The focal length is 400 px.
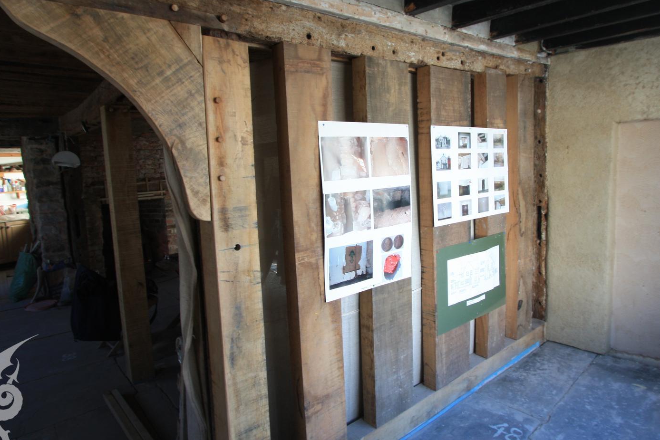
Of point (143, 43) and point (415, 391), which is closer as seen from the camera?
point (143, 43)

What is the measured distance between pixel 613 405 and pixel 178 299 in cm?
540

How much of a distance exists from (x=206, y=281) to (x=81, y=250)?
5.88 metres

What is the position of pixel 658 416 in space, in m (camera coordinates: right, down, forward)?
(2.25, 1.34, 2.68)

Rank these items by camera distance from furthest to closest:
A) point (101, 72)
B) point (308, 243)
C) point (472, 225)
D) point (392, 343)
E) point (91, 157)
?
point (91, 157) → point (472, 225) → point (392, 343) → point (308, 243) → point (101, 72)

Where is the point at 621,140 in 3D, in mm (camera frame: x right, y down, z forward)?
(2509, -686, 3250)

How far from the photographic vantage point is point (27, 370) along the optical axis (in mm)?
3987

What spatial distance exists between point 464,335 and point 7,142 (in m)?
8.01

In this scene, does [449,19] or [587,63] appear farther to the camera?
[587,63]

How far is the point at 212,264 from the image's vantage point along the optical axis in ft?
5.88

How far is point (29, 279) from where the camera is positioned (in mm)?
6373

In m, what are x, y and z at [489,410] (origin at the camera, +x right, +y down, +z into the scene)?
(1.13, 1.33, 2.82)

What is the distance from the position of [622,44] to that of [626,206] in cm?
135

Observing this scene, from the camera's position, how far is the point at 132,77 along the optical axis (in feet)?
4.90

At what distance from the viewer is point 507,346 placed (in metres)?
3.38

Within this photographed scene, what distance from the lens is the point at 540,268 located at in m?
3.77

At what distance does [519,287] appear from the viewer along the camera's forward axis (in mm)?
3432

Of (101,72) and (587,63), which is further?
(587,63)

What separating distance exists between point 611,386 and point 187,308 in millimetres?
3172

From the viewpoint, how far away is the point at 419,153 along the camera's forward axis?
2604 millimetres

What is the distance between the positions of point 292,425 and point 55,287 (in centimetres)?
563

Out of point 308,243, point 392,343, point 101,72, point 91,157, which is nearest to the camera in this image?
point 101,72

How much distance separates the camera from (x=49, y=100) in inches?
177
